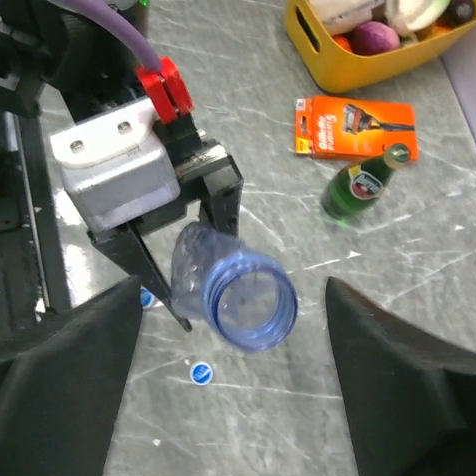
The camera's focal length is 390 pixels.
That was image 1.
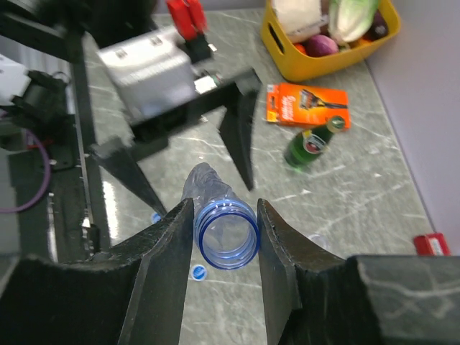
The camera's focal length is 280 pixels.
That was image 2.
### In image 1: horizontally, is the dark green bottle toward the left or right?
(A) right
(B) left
(A) right

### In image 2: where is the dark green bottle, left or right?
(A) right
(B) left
(A) right

